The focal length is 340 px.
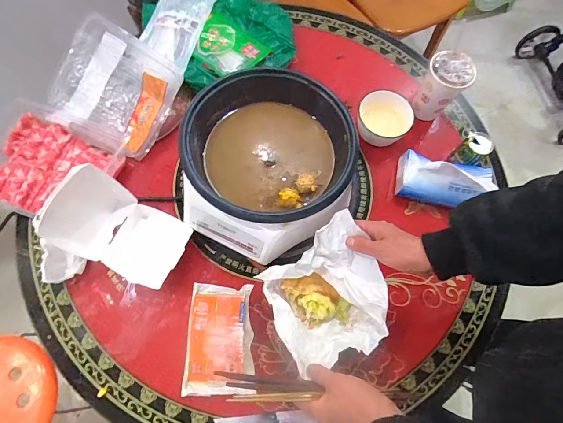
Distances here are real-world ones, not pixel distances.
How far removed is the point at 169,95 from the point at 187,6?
0.696 feet

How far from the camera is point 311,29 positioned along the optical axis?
78.2 centimetres

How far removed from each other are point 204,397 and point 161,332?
4.97 inches

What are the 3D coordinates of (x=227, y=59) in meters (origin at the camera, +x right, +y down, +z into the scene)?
(-0.108, -0.300, 0.677)

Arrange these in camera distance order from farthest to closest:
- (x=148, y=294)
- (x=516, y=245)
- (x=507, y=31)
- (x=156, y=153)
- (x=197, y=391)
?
(x=507, y=31) > (x=156, y=153) > (x=148, y=294) > (x=197, y=391) > (x=516, y=245)

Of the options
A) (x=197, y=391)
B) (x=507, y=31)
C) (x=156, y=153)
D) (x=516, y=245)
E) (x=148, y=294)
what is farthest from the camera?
(x=507, y=31)

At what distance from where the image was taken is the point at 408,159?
646 mm

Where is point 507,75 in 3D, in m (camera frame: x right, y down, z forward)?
(0.964, -0.578, 1.457)

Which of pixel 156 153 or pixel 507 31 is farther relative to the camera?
pixel 507 31

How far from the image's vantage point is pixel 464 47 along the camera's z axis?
1.520 meters

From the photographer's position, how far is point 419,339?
0.594 metres

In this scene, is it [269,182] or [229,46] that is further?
[229,46]

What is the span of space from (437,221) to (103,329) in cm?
62.4

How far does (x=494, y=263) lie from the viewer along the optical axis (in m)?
0.396

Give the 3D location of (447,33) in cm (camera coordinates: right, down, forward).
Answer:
(71.3, -76.0, 146.4)

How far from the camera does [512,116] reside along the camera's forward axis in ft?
4.655

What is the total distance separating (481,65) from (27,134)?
1681 mm

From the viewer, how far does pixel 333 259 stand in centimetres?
53.1

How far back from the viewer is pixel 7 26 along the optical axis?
1074 millimetres

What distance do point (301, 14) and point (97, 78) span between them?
1.534 feet

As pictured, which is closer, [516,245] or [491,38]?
[516,245]

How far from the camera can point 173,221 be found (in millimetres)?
589

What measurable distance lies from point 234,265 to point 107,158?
31.6 centimetres
